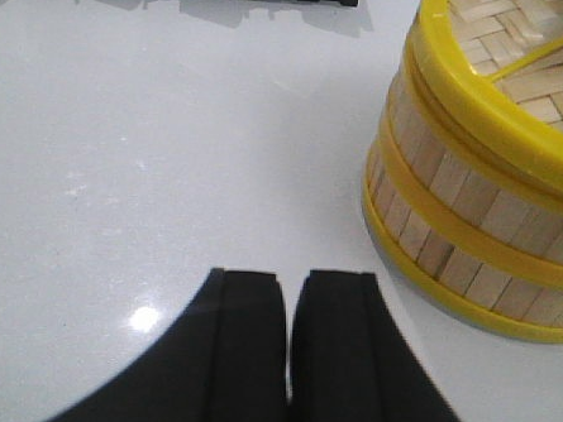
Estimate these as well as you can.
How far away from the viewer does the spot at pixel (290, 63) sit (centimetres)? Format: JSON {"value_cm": 55.7}
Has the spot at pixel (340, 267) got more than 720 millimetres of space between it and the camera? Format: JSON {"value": false}
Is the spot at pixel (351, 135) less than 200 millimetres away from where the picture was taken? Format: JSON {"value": false}
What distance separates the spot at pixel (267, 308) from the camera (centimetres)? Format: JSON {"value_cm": 9.9}
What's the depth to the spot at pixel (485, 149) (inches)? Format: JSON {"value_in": 12.3}
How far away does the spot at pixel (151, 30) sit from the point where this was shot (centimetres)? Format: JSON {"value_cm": 56.4}
